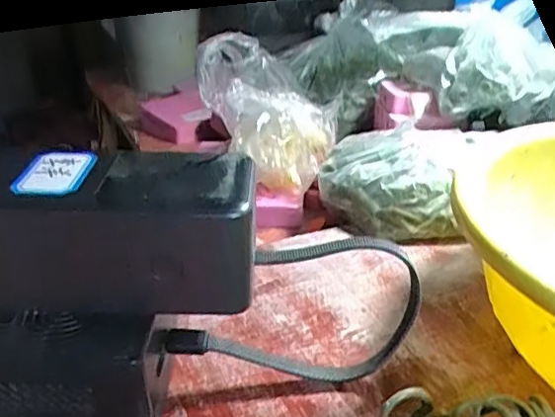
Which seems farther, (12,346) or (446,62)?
(446,62)

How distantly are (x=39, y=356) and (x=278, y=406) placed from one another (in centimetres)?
10.1

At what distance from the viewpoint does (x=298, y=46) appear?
0.636 meters

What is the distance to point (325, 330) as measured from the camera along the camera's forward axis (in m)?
0.293

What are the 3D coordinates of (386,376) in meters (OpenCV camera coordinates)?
(0.051, 0.078, 0.265)

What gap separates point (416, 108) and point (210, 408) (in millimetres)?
338

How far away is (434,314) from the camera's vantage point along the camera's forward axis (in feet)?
0.999

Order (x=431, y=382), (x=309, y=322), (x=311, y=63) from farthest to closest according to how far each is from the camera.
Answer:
(x=311, y=63) > (x=309, y=322) > (x=431, y=382)

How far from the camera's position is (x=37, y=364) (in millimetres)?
212

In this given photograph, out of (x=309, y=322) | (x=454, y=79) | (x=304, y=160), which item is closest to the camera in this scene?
(x=309, y=322)

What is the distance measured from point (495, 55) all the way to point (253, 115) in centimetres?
20.1

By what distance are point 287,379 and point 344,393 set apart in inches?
1.03

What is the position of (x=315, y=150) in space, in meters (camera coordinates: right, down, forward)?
(0.029, -0.044, 0.429)

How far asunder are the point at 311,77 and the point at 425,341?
353mm

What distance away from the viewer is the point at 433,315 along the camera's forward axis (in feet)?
0.995

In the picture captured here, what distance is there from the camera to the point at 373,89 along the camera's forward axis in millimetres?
546

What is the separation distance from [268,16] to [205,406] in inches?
20.28

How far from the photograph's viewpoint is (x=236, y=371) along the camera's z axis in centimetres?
26.5

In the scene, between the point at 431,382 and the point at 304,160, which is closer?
the point at 431,382

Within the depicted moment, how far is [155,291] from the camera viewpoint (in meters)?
0.215

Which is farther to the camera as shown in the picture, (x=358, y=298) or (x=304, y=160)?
(x=304, y=160)

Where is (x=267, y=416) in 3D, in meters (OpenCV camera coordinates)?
(-0.004, 0.089, 0.244)

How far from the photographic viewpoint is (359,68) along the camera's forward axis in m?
0.555
